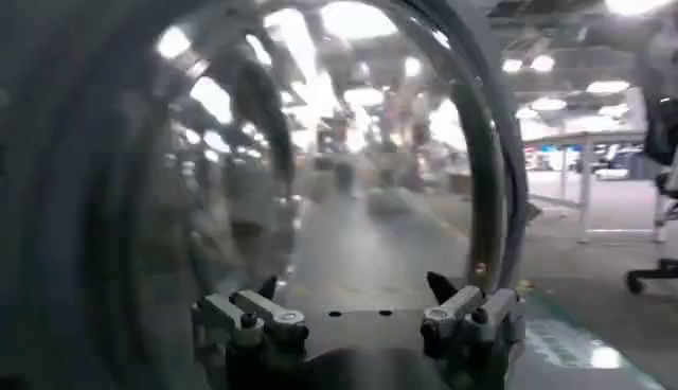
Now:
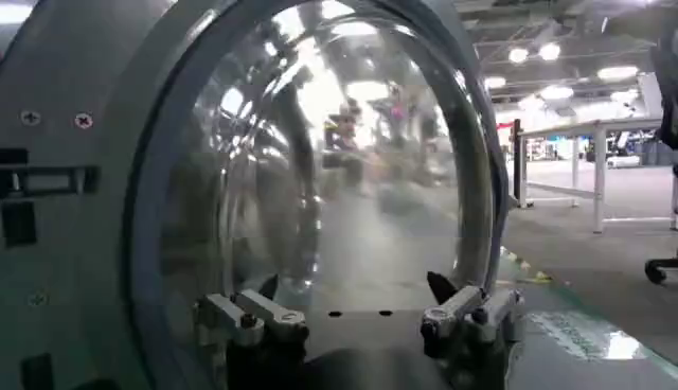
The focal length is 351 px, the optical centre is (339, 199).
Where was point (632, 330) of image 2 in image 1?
[611, 339]
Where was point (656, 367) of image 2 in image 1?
[632, 376]
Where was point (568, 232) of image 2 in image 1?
[554, 242]
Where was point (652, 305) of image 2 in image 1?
[631, 315]
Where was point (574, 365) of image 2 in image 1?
[552, 373]
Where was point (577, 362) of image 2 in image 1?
[555, 370]
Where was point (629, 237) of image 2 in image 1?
[613, 248]
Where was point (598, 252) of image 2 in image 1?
[582, 262]
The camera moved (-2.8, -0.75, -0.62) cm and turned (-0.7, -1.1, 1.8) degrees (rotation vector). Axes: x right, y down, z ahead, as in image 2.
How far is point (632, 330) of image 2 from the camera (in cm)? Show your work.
In image 1: (611, 339)
Lens distortion: small
Without the rotation = (611, 339) rotated by (0.7, 1.1, -1.8) degrees = (625, 327)
Shift in x = 625 - 632 = -7 px, too small to triangulate
Estimated depth ≈ 111.9 cm
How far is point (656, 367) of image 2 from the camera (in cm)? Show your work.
In image 1: (632, 376)
Lens distortion: small
Without the rotation = (632, 376) rotated by (0.7, 1.1, -1.8) degrees = (647, 364)
Shift in x = 647 - 656 = -9 px, too small to triangulate
Estimated depth ≈ 93.0 cm
